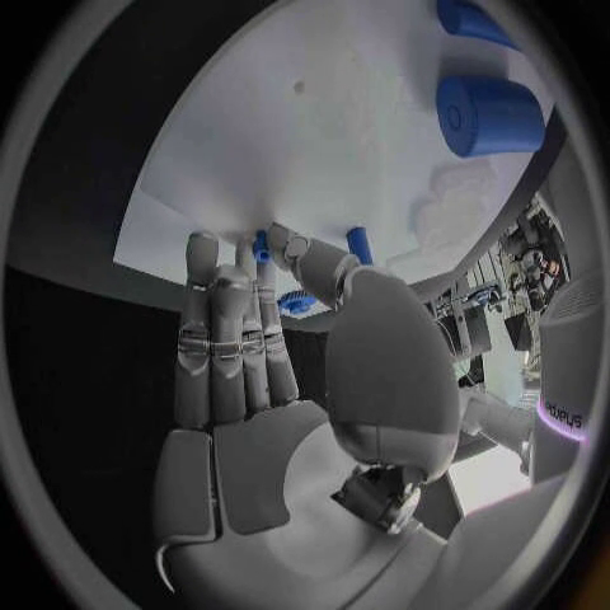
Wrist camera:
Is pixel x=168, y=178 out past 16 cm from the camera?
nope
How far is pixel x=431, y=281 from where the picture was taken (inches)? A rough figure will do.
13 in
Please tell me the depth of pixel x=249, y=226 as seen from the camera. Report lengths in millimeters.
122 mm
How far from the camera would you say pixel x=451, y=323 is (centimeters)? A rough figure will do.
100 cm
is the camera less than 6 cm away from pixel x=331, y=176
nope
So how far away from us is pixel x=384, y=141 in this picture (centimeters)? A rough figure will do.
7 cm
